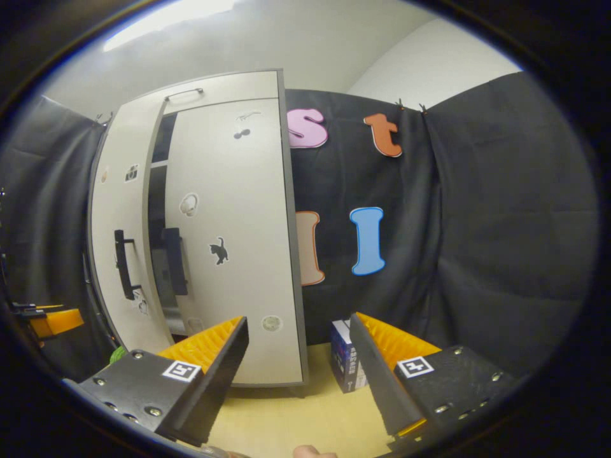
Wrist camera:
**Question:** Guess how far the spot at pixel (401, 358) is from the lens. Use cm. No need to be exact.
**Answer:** about 8 cm

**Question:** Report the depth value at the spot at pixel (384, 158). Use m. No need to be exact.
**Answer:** about 0.87 m

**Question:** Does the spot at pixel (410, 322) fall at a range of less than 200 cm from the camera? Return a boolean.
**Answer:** true

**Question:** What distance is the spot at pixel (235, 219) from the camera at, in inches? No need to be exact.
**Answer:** about 16 in

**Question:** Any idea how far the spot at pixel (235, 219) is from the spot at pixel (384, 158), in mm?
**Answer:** about 790 mm

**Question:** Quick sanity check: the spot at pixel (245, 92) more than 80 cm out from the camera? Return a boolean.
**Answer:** false

